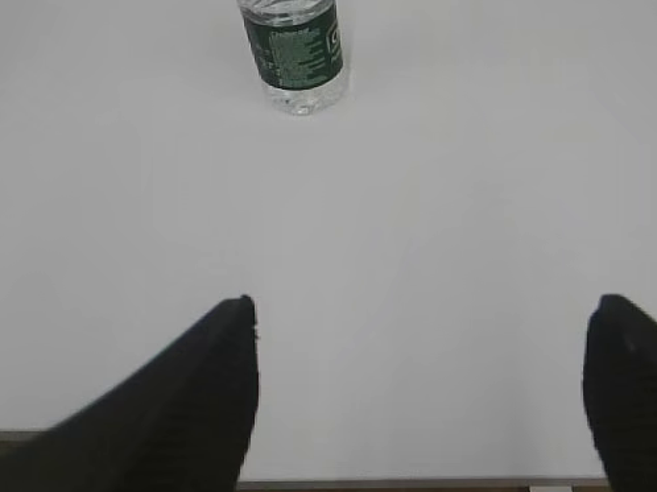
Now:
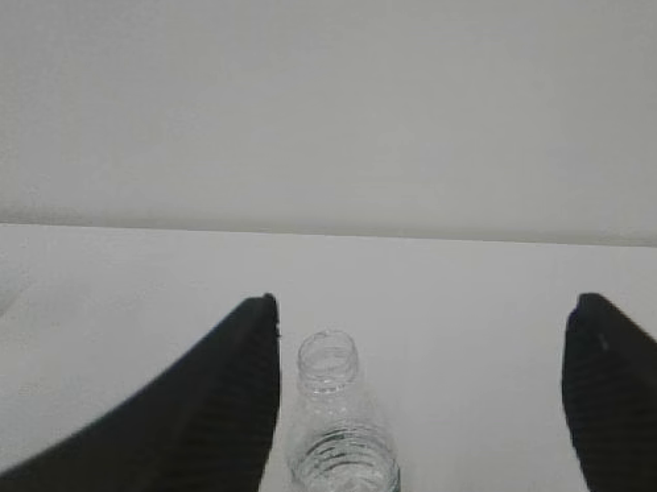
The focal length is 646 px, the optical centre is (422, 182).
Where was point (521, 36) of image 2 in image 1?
out of view
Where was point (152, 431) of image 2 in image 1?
on the gripper
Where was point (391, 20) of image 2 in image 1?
out of view
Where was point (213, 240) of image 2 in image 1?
out of view
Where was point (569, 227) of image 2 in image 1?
out of view
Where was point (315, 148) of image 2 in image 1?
out of view
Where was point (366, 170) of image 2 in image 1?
out of view
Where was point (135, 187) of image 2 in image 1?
out of view
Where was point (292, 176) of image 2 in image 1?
out of view
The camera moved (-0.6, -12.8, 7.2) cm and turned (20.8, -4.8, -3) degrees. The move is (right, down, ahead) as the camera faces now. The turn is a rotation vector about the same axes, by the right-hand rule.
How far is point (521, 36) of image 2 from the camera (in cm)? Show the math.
Match in image 1: out of view, so can't triangulate
Estimated depth ≈ 55.4 cm
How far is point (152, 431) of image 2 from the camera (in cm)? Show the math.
Match in image 1: it moves with the camera, so can't triangulate
Estimated depth ≈ 7.7 cm
